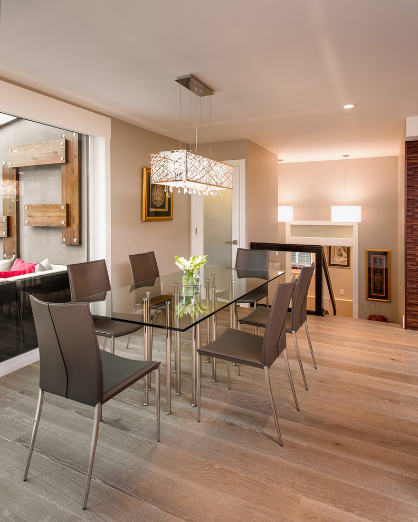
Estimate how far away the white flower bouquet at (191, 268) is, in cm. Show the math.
Endpoints: (174, 261), (207, 261)
Actual size ≈ 25.6 cm
Size in pixels = 207 - 174 = 33 px
Focal length ≈ 370 px
Distance from the camera = focal length * actual size / size in pixels = 370 * 25.6 / 33 = 287.0 cm
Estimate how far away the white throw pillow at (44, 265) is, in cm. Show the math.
Endpoints: (34, 269), (51, 265)
Actual size ≈ 15.7 cm
Size in pixels = sqrt((51 - 34)^2 + (269 - 265)^2) = 17 px
Distance from the camera = focal length * actual size / size in pixels = 370 * 15.7 / 17 = 341.7 cm
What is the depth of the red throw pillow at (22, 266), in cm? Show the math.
Endpoints: (12, 265), (34, 271)
Actual size ≈ 19.8 cm
Size in pixels = sqrt((34 - 12)^2 + (271 - 265)^2) = 23 px
Distance from the camera = focal length * actual size / size in pixels = 370 * 19.8 / 23 = 318.5 cm
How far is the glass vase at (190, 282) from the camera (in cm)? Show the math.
Endpoints: (190, 273), (190, 296)
Actual size ≈ 18.6 cm
Size in pixels = 296 - 273 = 23 px
Distance from the camera = focal length * actual size / size in pixels = 370 * 18.6 / 23 = 299.2 cm
